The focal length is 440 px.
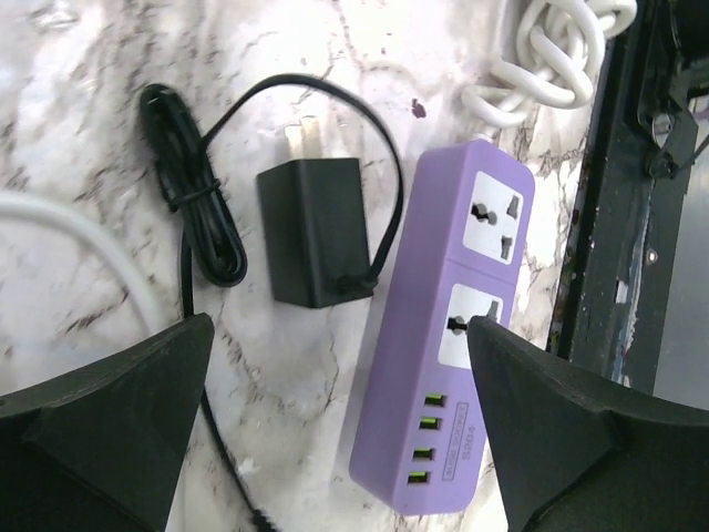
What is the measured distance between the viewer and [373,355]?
195 millimetres

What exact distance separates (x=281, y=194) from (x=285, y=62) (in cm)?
6.0

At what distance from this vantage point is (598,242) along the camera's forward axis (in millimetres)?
303

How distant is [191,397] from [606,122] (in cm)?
32.1

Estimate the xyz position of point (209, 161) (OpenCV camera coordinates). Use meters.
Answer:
(-0.049, -0.036, 0.143)

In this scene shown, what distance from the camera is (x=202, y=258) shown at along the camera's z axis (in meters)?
0.139

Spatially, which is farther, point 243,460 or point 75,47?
point 243,460

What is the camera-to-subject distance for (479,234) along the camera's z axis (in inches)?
7.35

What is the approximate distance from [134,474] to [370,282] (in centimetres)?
8.8

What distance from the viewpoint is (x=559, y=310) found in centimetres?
28.4

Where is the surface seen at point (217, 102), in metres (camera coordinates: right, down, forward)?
(-0.050, -0.060, 0.154)

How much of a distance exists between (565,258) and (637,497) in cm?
25.0

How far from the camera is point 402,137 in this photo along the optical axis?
201 mm

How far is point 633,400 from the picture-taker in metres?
0.078

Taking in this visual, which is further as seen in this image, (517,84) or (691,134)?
(691,134)

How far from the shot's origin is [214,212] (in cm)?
14.0

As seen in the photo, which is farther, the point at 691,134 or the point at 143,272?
the point at 691,134

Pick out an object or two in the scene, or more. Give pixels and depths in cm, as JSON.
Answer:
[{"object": "black rectangular plug adapter", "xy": [312, 232], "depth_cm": 13.9}, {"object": "purple plastic power strip", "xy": [415, 367], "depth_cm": 17.4}, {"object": "white marble table", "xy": [78, 100], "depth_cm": 13.1}]
